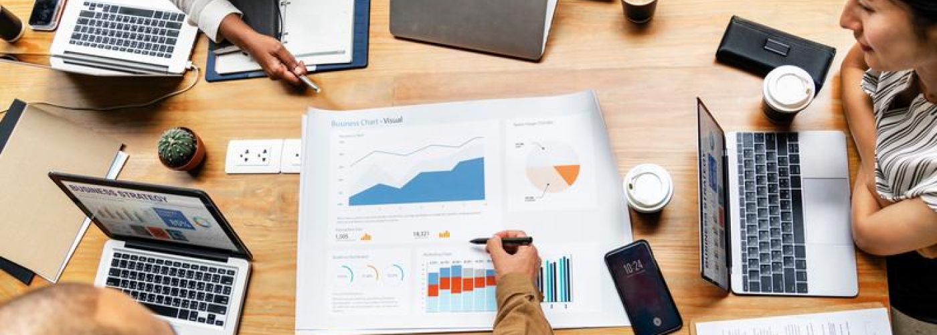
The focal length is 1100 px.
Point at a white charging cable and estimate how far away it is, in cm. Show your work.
Position in the image: (132, 105)
Endpoints: (29, 103), (198, 82)
Size in pixels = sqrt((198 - 29)**2 + (103 - 82)**2) = 170 px
Real size ~ 33.2 cm
Distance = focal length * real size / size in pixels = 1100 * 33.2 / 170 = 214.8 cm
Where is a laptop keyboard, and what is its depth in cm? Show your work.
Position in the image: (771, 213)
Endpoints: (765, 132), (777, 292)
Size in pixels = sqrt((777 - 765)**2 + (292 - 132)**2) = 160 px
Real size ~ 27.3 cm
Distance = focal length * real size / size in pixels = 1100 * 27.3 / 160 = 187.7 cm
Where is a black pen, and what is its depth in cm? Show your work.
Position in the image: (506, 240)
Endpoints: (468, 241), (532, 241)
Size in pixels = 532 - 468 = 64 px
Real size ~ 11.1 cm
Distance = focal length * real size / size in pixels = 1100 * 11.1 / 64 = 190.8 cm
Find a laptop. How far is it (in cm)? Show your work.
Position in the image: (775, 212)
Endpoints: (700, 100), (822, 295)
Size in pixels = sqrt((822 - 700)**2 + (295 - 100)**2) = 230 px
Real size ~ 39.1 cm
Distance = focal length * real size / size in pixels = 1100 * 39.1 / 230 = 187.0 cm
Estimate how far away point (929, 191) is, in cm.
170.1
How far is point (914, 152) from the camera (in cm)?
175.5
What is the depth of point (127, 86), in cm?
217.6
